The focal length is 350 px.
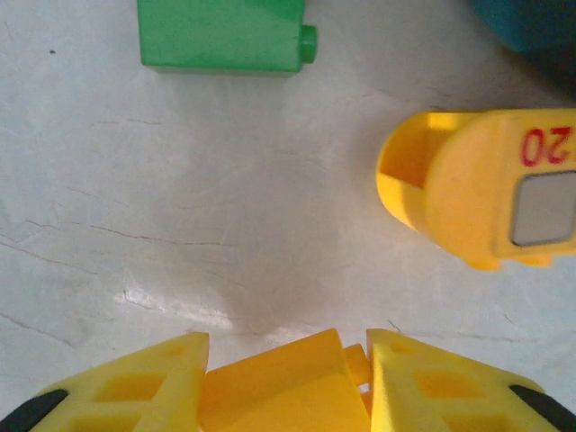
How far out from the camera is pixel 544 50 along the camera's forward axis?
3.91 inches

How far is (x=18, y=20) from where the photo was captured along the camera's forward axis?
89mm

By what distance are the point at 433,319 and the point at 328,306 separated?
0.04 metres

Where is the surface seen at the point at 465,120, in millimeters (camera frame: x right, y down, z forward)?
(46, -24, 88)

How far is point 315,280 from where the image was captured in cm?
12.0

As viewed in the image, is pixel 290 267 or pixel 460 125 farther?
pixel 290 267

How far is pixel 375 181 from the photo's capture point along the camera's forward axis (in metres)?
0.11

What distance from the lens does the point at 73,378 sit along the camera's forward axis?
0.07 metres

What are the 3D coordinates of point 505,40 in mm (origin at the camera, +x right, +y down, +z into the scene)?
(64, -51, 101)

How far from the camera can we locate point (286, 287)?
12.0 centimetres

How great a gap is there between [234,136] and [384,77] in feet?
0.16

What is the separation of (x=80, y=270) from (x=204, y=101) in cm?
6.4

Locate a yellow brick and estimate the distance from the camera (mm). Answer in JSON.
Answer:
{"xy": [270, 396], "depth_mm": 79}

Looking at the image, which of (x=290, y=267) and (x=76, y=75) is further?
(x=290, y=267)

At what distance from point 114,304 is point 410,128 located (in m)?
0.11

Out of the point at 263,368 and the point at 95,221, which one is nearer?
the point at 263,368

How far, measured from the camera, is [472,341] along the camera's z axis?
0.14 metres

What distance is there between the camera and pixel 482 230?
0.09 meters
